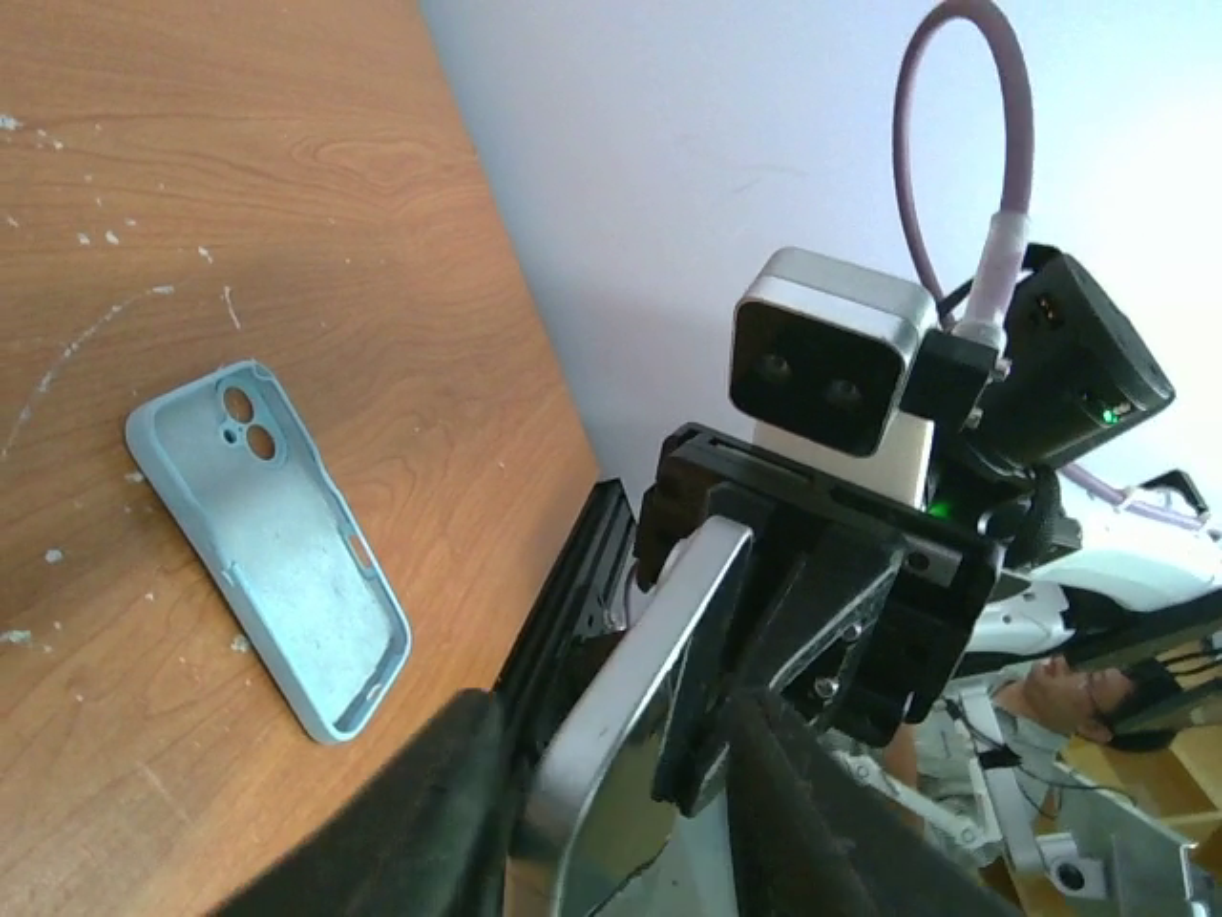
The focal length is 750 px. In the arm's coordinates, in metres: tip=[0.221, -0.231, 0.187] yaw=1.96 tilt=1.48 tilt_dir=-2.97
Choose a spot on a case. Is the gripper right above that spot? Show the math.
Case: at (222, 447)
Going straight down, the gripper lands at: (615, 734)
Offset right in the picture ~ 0.020 m (measured in the arm's xy plane; from this camera angle, the point appears left of the landing spot)
Offset up in the picture ~ 0.176 m
Picture right, in the arm's axes = (cos(yaw), sin(yaw)) = (cos(1.96), sin(1.96)) = (-0.379, 0.925)
Picture up, in the arm's axes = (-sin(yaw), cos(yaw)) = (-0.925, -0.379)
Move = offset right * picture right + offset up * picture up = 0.020 * (-0.379, 0.925) + 0.176 * (-0.925, -0.379) = (-0.170, -0.048) m
Goal = tip + move = (0.221, -0.231) + (-0.170, -0.048) = (0.051, -0.279) m
Distance to move = sqrt((-0.170)**2 + (-0.048)**2) = 0.177 m
Lined up (within 0.02 m)? 0.177 >= 0.02, so no
